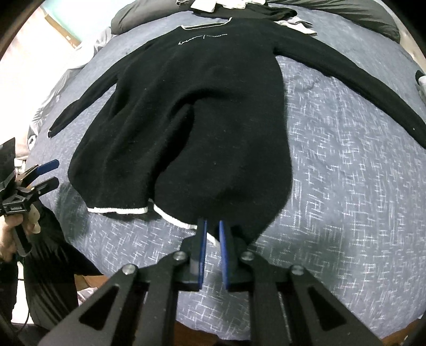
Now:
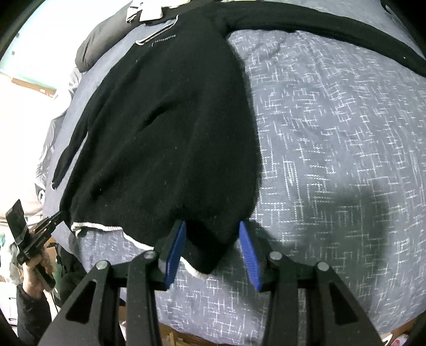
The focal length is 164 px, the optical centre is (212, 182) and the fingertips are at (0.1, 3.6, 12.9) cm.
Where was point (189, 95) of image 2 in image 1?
[233, 95]
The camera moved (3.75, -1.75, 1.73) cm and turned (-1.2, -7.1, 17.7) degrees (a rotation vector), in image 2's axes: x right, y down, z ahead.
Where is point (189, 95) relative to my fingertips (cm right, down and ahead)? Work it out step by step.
Same point in image 1: (233, 95)
Lens distortion: large, but it has little effect on this depth
Without the rotation = (233, 95) rotated by (1.2, 7.1, -17.7) degrees = (225, 84)
Parallax in x = 225 - 189 = 36 px
Pixels from centre = 225 - 212 = 13 px
Depth = (focal length · move right - pixels from centre · move ahead) / parallax = (164 · 3.75 - 13 · 1.73) / 36 = (615 - 22.49) / 36 = 592.51 / 36 = 16.5 cm
Right of the camera ≈ -2.7 cm
Down from the camera ≈ -9.8 cm
Offset = (right, down, depth) - fingertips = (-2.7, -9.8, 16.5) - (0.1, 3.6, 12.9) = (-2.8, -13.4, 3.6) cm
Between the fingers? no
